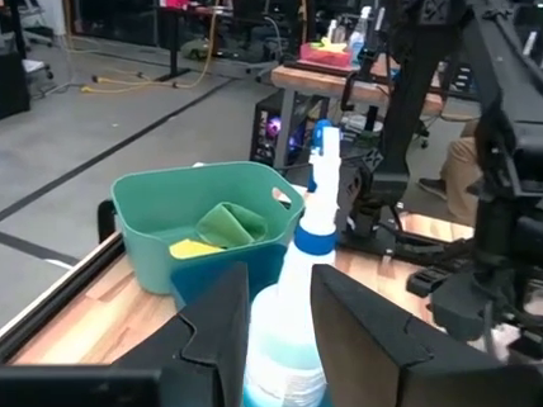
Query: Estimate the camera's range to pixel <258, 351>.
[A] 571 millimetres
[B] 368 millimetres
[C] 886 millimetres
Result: [B]
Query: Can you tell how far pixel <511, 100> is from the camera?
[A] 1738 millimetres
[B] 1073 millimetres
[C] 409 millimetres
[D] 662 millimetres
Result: [C]
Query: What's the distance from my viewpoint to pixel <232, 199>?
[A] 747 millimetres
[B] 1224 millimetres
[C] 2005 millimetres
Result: [A]
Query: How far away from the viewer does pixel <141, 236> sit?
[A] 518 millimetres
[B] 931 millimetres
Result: [A]
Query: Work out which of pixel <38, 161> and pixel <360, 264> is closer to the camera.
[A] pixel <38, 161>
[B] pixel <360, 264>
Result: [B]
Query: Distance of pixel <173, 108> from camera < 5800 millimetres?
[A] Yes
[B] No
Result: [A]
